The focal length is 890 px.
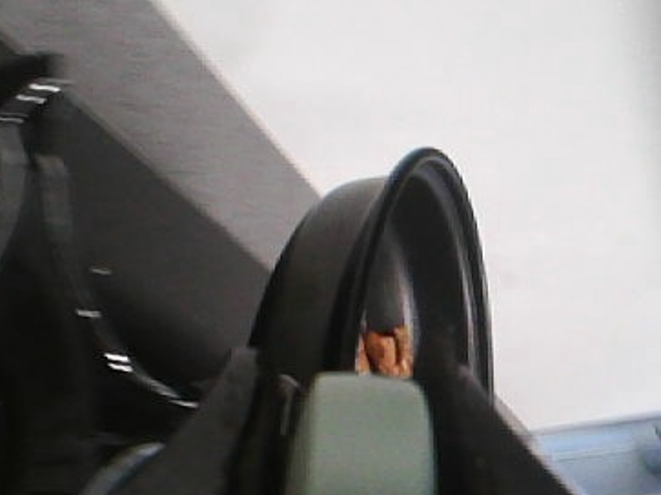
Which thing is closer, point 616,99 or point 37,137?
point 37,137

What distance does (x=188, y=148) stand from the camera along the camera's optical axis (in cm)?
49.2

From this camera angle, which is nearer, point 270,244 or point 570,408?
point 270,244

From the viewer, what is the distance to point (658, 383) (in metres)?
1.04

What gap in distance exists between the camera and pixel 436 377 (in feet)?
0.38

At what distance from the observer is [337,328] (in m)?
0.15

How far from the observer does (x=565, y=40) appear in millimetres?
507

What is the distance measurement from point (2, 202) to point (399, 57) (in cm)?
31.6

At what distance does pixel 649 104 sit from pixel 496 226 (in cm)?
18.0

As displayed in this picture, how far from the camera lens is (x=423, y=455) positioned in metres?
0.10

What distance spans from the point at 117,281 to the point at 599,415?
2.919 ft

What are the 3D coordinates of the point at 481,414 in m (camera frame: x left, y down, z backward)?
(-0.018, 0.019, -0.104)

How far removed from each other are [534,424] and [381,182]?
1.07m

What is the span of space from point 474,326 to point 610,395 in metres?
0.88

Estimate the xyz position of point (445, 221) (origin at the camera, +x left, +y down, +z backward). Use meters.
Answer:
(-0.032, -0.007, -0.245)

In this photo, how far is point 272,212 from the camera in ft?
1.91

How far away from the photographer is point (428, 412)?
0.333ft

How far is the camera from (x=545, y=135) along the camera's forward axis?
1.951 ft

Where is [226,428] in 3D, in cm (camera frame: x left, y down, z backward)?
(1.1, 2.0, -10.0)

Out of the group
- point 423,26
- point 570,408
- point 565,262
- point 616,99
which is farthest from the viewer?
point 570,408

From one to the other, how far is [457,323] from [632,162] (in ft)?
1.35

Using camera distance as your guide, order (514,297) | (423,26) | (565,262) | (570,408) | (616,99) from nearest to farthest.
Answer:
1. (423,26)
2. (616,99)
3. (565,262)
4. (514,297)
5. (570,408)

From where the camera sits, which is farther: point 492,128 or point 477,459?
point 492,128
